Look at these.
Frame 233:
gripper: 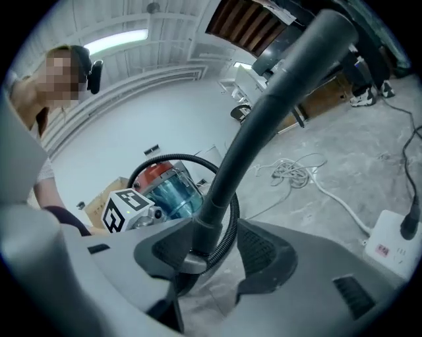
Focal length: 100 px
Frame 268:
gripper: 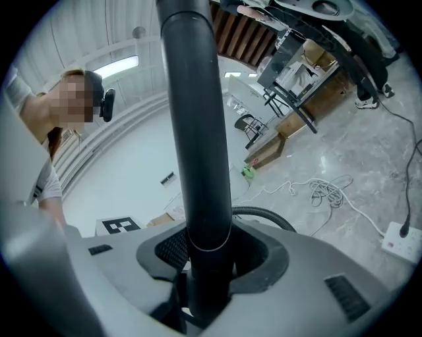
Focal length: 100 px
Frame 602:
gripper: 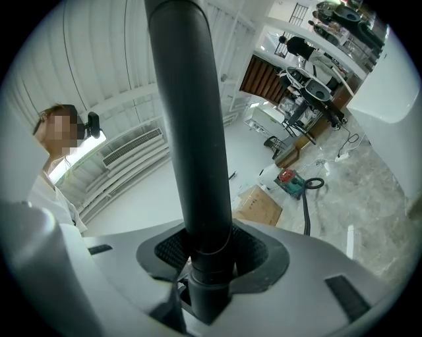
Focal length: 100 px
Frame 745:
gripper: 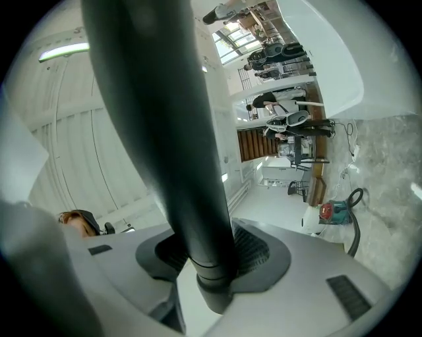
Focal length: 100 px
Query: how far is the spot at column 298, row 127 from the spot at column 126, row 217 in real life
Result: Approximately 3.53 metres.
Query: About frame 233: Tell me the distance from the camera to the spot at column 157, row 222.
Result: It's roughly 0.16 metres from the lens.
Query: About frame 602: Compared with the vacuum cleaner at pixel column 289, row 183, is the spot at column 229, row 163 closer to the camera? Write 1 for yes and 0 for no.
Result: 0
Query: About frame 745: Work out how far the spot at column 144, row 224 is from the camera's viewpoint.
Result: Maybe 1.48 metres.
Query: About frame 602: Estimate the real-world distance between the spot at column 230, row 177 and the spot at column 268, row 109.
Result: Around 6.26 metres.
